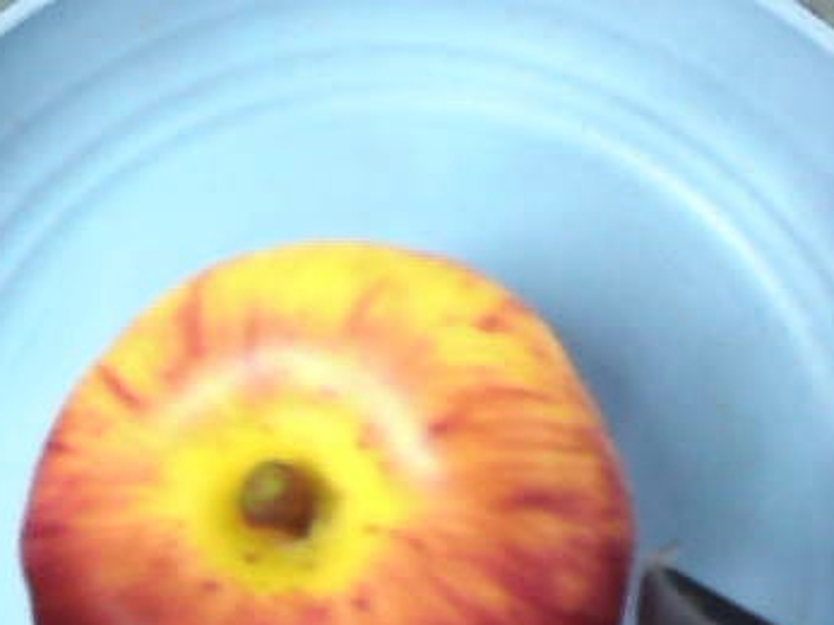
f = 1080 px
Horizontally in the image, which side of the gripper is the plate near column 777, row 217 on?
Right.
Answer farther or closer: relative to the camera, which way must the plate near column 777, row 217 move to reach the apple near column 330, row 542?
Closer.
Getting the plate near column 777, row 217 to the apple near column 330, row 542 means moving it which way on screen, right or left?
Left.
